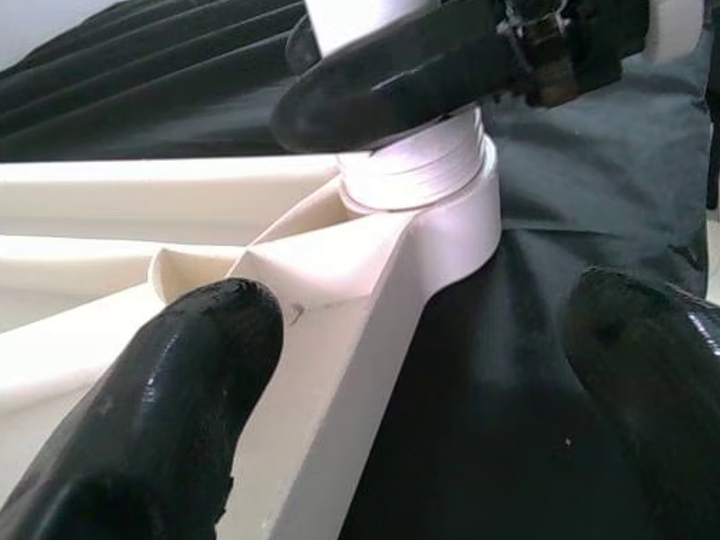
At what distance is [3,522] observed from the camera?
0.062 m

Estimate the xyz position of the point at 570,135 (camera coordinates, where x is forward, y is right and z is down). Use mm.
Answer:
(278, 102, -65)

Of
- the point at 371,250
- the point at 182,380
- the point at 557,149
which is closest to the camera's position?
the point at 182,380

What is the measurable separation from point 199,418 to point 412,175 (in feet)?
0.437

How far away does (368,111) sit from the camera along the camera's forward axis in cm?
14.9

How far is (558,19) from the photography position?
135 mm

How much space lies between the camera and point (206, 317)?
78 mm

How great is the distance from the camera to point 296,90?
6.25 inches

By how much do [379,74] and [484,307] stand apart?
4.15 inches

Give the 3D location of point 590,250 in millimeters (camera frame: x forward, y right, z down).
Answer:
(223, 90, -7)

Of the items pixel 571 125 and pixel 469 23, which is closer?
pixel 469 23

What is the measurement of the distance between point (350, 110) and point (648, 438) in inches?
4.19

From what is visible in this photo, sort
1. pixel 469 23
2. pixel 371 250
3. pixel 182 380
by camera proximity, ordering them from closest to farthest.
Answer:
1. pixel 182 380
2. pixel 469 23
3. pixel 371 250

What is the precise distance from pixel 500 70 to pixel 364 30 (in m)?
0.037

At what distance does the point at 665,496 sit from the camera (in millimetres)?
71

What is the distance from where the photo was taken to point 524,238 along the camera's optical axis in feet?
0.780

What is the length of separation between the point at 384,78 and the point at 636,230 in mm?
135

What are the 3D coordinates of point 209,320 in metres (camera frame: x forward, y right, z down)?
(0.077, -0.020, 0.007)

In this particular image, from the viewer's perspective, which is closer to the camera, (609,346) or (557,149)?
(609,346)

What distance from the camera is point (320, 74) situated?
0.152 meters

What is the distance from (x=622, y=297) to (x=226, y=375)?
0.057 m

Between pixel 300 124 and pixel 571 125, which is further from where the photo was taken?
pixel 571 125

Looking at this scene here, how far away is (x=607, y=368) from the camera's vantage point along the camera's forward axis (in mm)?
88
